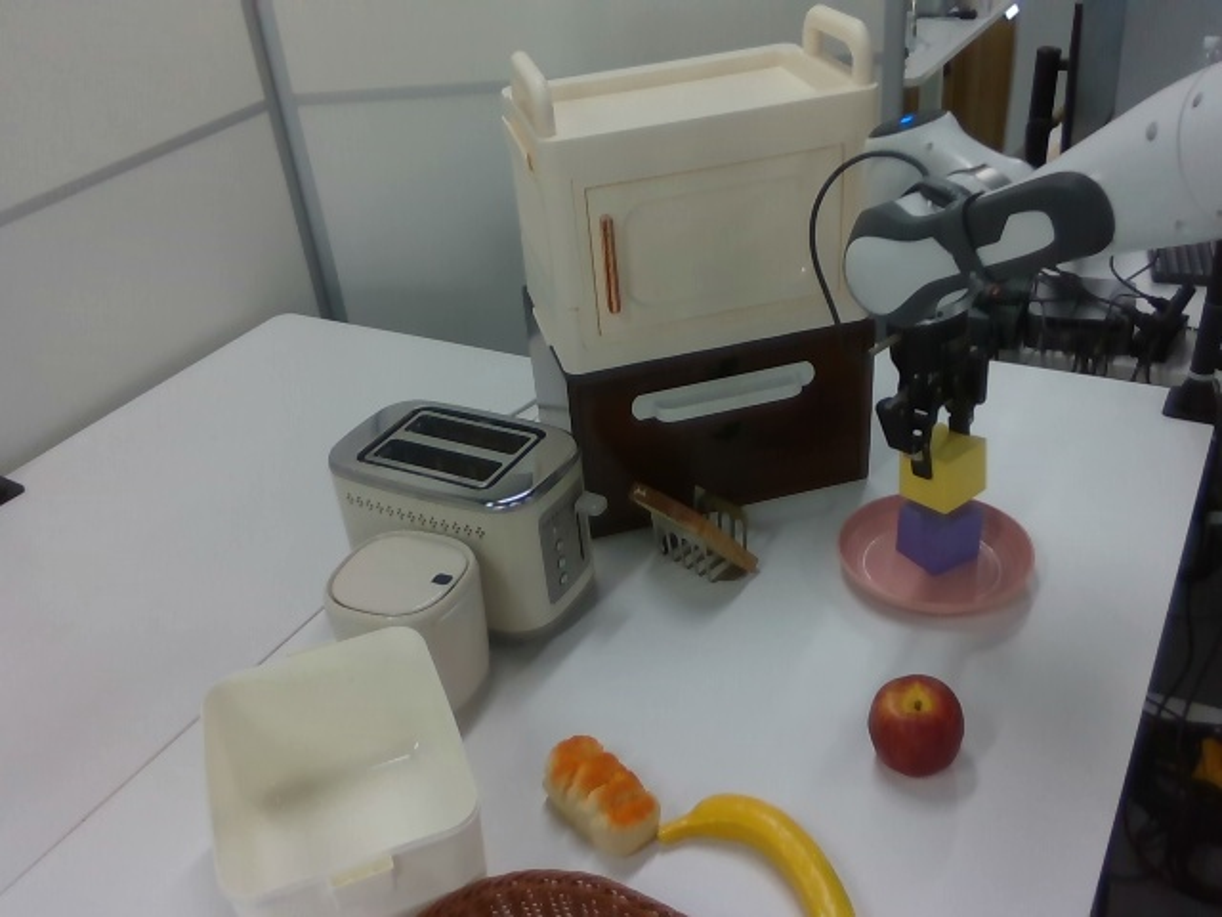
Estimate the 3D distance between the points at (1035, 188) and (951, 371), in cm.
36.5
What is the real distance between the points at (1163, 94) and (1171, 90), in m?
0.005
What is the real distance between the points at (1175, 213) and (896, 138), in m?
0.30
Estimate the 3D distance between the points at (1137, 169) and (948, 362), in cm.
36.2
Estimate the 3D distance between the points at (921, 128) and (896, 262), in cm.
15.1
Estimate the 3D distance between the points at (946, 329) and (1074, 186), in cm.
31.7
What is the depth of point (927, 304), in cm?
92.5
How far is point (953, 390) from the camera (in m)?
1.15
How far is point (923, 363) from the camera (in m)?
1.10
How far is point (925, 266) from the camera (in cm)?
89.6
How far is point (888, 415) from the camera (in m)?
1.12
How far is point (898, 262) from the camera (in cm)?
91.3
